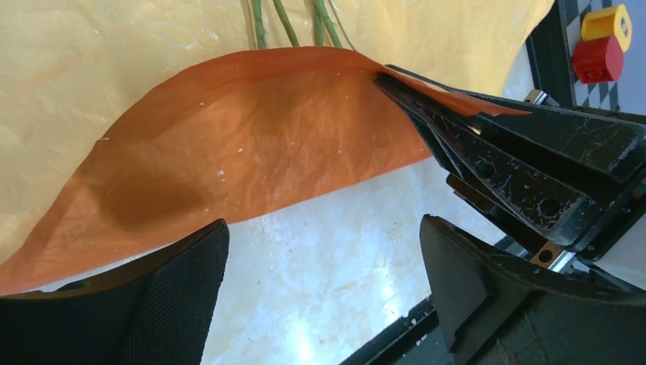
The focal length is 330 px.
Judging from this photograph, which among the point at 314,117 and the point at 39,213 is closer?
the point at 39,213

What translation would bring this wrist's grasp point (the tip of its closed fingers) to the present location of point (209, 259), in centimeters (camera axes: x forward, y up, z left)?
(-2.6, -1.0, 4.5)

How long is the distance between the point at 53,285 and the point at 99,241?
29 millimetres

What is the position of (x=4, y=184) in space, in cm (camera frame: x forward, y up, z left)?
(14.6, -0.1, 14.6)

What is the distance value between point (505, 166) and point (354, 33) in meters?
0.155

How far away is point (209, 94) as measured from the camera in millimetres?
179

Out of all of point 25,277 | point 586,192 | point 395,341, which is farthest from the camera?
point 395,341

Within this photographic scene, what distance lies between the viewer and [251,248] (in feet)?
0.722

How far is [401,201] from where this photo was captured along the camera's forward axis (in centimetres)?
29.9

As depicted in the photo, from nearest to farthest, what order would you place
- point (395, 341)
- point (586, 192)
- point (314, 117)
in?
point (586, 192)
point (314, 117)
point (395, 341)

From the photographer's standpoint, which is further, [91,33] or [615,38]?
[615,38]

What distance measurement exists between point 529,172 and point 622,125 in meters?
0.035

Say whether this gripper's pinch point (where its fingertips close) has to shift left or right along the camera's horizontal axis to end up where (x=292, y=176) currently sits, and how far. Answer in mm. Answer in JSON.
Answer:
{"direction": "left", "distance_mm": 24}

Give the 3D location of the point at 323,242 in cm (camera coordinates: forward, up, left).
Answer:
(25.4, -4.6, 0.4)

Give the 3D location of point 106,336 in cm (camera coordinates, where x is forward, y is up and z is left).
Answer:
(6.7, -3.2, 4.6)

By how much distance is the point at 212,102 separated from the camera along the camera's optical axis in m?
0.180

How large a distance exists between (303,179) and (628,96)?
0.634 meters

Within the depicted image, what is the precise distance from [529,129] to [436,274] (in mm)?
78

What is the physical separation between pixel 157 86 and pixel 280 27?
0.282ft

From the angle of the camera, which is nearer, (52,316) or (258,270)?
(52,316)

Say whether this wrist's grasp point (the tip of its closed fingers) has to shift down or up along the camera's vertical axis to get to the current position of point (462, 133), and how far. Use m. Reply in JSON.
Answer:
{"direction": "up", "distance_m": 0.044}

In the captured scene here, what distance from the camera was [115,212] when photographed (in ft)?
0.546

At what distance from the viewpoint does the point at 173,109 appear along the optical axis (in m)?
0.172

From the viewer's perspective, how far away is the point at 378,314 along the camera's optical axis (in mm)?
301

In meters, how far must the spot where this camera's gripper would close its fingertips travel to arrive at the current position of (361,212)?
0.127

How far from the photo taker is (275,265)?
233mm

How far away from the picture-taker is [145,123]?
0.168 meters
